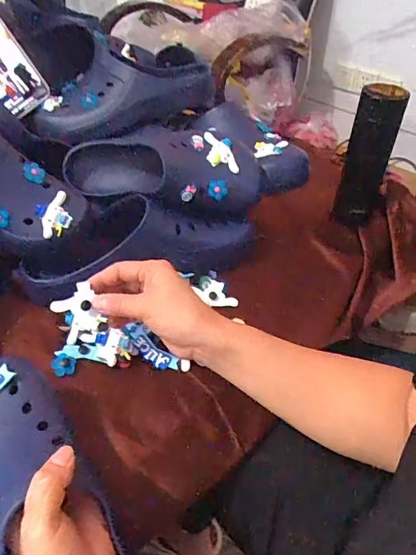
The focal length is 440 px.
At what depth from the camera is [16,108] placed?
696 millimetres

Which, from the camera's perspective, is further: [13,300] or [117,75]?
[117,75]

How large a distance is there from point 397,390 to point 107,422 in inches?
11.00

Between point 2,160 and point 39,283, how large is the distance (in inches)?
5.83

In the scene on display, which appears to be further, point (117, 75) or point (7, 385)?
point (117, 75)

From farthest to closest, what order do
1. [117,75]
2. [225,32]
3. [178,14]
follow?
[178,14] → [225,32] → [117,75]

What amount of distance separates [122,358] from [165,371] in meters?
0.049

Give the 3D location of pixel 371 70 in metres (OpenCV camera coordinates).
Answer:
(0.605, -0.765, 1.626)

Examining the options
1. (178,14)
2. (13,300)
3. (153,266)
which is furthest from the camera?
(178,14)

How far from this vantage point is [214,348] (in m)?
0.401

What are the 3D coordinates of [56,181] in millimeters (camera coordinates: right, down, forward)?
(-185, -117, 534)

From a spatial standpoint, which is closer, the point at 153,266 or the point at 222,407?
the point at 153,266

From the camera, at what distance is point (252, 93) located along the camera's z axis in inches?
58.33

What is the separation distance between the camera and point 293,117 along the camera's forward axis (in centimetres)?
152.5

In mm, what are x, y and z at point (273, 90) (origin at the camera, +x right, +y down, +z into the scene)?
(222, -630, 1482)

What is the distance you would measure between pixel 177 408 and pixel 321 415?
0.148 meters

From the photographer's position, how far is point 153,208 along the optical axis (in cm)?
54.2

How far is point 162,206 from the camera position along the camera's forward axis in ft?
1.781

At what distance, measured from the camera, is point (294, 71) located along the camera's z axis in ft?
4.792

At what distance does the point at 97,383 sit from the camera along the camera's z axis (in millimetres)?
467

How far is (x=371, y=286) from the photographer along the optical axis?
64.9 centimetres

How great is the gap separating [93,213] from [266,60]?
108.0 cm

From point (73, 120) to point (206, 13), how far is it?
49.82 inches
